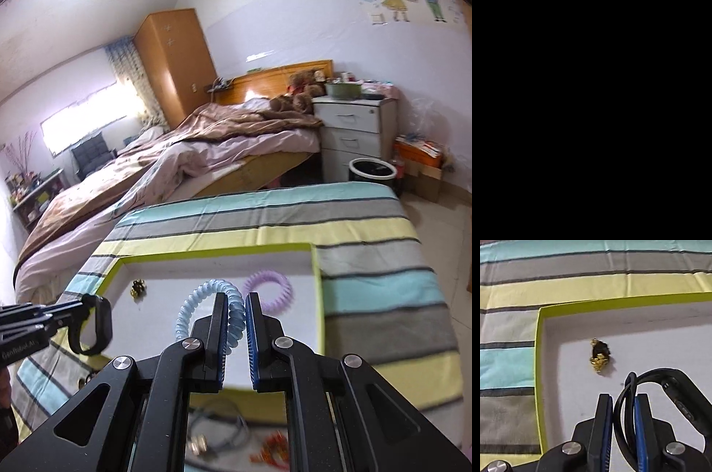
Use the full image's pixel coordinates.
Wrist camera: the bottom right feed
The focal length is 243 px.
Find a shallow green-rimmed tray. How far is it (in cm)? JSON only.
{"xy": [538, 378], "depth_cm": 17.0}
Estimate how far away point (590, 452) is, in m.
0.073
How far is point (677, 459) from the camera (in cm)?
6.9
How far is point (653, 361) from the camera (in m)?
0.220
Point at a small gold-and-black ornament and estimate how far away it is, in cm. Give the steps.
Pixel: (599, 355)
Edge pixels: (598, 373), (601, 340)
Size in pixels = sqrt((601 - 598)^2 + (373 - 340)^2) = 33 px
Real size ≈ 2.8 cm
Distance from the camera = focal length * real size / size in pixels = 243 * 2.8 / 33 = 20.6 cm
